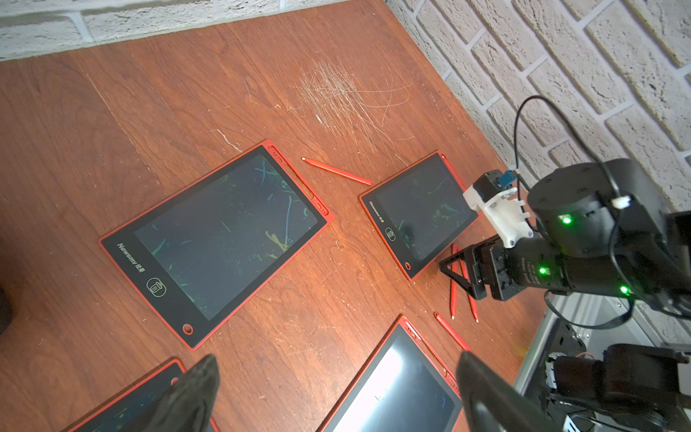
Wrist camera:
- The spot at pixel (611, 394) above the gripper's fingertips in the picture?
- No.
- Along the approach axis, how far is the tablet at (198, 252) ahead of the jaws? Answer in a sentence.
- To be level with the tablet at (198, 252), the gripper must still advance 16.8 cm.
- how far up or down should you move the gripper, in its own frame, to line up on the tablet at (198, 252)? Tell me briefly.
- Move the gripper 6.5 cm down.
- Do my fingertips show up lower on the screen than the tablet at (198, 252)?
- Yes.
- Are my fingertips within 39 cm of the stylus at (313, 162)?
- Yes
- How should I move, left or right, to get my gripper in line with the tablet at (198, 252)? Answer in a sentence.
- Relative to my fingers, the tablet at (198, 252) is on my left.
